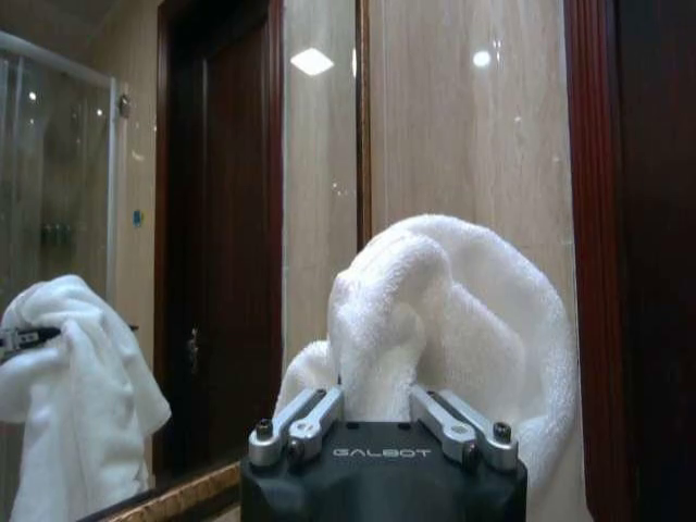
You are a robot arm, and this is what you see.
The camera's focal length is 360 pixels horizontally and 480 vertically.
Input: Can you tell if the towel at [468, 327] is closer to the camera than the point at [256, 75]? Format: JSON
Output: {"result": true}
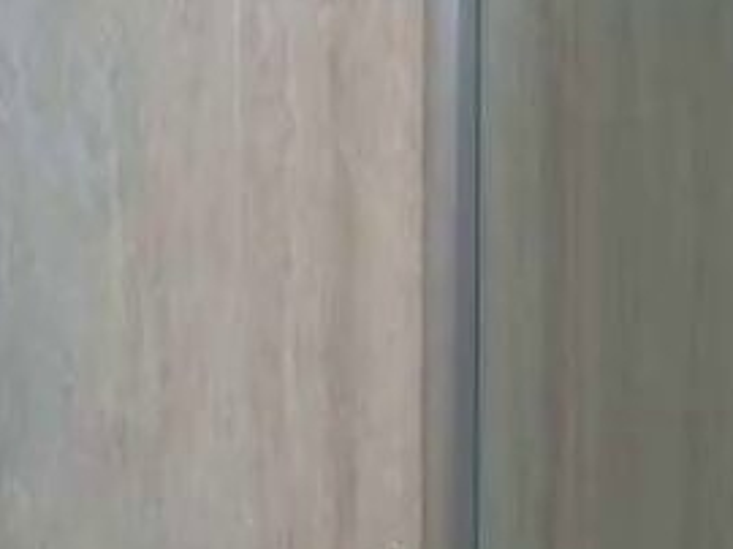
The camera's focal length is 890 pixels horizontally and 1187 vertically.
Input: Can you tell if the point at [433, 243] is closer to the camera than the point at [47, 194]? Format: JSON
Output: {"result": false}
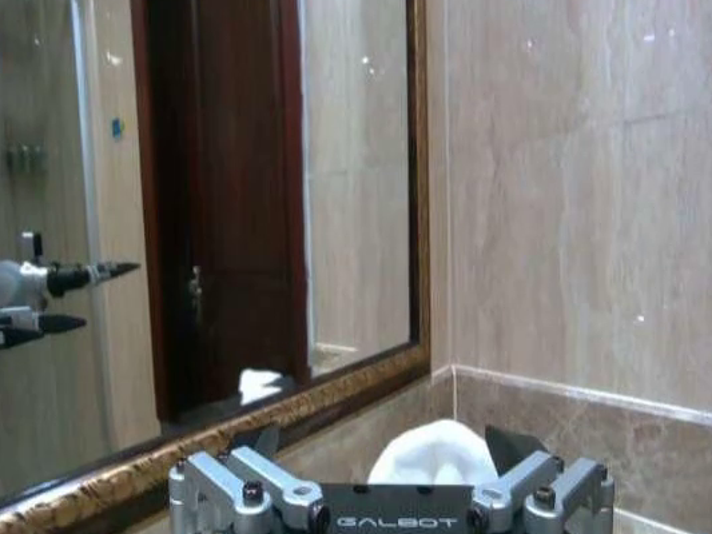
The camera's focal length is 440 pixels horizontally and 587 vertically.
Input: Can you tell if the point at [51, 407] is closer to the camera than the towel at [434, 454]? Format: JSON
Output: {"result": false}
